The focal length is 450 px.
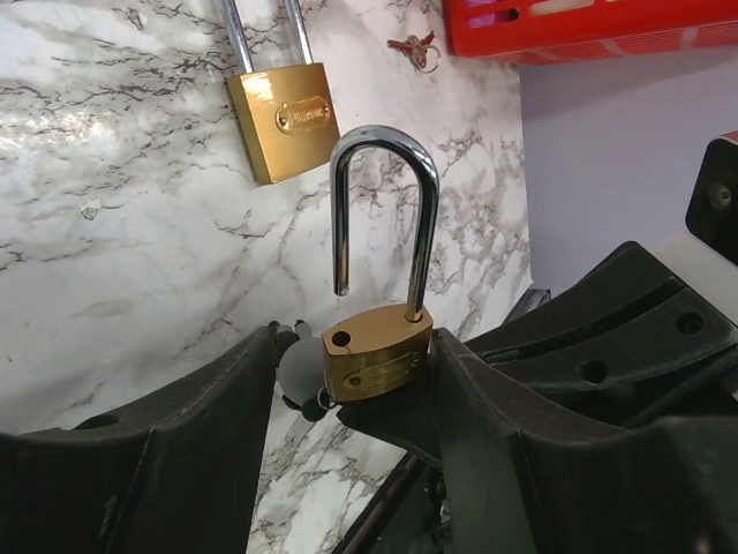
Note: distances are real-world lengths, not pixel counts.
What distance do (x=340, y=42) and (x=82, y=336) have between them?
19.9 cm

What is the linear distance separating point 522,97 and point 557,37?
0.960 feet

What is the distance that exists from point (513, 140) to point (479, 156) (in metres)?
0.12

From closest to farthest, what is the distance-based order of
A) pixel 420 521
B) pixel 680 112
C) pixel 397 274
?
1. pixel 397 274
2. pixel 420 521
3. pixel 680 112

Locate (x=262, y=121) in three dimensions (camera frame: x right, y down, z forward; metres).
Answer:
(-0.046, -0.067, 0.187)

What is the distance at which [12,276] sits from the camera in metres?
0.13

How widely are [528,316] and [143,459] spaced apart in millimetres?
137

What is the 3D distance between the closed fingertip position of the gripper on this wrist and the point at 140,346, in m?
0.08

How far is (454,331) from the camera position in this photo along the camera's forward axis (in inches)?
15.81

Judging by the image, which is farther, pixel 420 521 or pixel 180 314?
pixel 420 521

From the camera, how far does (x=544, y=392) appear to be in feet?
0.48

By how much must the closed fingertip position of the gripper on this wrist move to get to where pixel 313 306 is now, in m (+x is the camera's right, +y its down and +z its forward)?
(-0.025, -0.006, 0.090)

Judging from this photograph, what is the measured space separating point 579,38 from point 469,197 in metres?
0.15

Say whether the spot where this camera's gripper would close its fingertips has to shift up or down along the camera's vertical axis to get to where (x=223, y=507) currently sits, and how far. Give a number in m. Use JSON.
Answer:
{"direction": "down", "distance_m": 0.030}

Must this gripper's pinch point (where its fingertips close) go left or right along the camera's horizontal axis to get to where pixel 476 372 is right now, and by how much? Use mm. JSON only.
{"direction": "right", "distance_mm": 30}

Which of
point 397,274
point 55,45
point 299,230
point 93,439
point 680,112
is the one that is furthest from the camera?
point 680,112

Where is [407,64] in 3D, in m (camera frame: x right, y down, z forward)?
(0.025, -0.152, 0.313)

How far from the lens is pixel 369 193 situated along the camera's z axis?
0.28 m

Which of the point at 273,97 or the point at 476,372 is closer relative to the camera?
the point at 476,372

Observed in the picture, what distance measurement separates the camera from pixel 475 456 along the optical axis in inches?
3.37

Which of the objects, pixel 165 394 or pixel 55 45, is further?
pixel 55 45

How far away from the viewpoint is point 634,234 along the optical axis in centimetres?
58.4

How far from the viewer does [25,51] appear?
12.8cm

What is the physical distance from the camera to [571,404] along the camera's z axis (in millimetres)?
151

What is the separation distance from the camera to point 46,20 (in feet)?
0.43

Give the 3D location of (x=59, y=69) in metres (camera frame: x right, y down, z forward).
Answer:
(-0.095, -0.064, 0.135)

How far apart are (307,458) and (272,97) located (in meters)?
0.18
